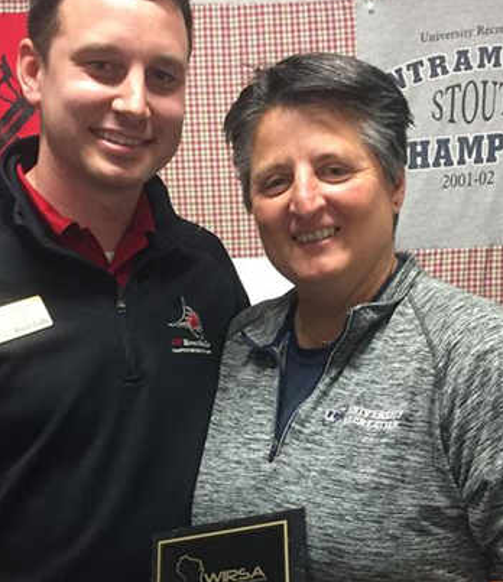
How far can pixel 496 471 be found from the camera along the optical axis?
2.74 feet

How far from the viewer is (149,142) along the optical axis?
1117mm

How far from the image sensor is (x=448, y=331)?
93cm

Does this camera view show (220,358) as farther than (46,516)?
Yes

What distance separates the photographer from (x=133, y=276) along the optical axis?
44.9 inches

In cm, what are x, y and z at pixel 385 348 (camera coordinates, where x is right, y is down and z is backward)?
(17, 8, -97)

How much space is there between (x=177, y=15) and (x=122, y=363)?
51 centimetres

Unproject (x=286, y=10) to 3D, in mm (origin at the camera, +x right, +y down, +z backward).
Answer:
(67, -536, -1520)

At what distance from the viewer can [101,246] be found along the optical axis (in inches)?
44.9

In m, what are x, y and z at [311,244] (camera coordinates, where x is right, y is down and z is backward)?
(0.08, -0.06, -1.02)

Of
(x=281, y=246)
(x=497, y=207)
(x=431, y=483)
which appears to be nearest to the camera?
(x=431, y=483)

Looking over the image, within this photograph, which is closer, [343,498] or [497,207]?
[343,498]

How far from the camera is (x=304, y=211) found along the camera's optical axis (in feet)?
3.25

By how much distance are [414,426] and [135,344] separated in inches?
16.2

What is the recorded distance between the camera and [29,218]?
3.53ft

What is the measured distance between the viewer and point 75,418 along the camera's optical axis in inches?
40.3

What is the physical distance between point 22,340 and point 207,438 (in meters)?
0.30

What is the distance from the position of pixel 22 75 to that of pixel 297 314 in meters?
0.54

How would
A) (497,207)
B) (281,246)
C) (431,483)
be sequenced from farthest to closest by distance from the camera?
(497,207) > (281,246) > (431,483)

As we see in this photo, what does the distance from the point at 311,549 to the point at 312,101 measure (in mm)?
581

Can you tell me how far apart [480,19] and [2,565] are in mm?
1299

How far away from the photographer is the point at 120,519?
102 cm
